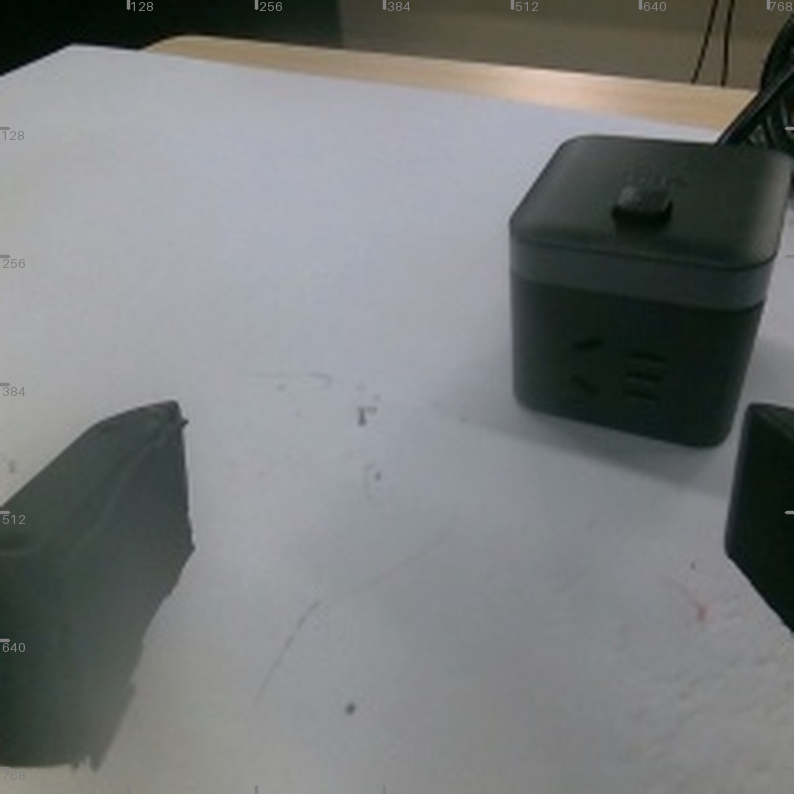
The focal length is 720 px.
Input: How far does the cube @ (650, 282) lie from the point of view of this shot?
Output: 160mm
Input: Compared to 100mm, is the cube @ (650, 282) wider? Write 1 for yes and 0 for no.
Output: 0
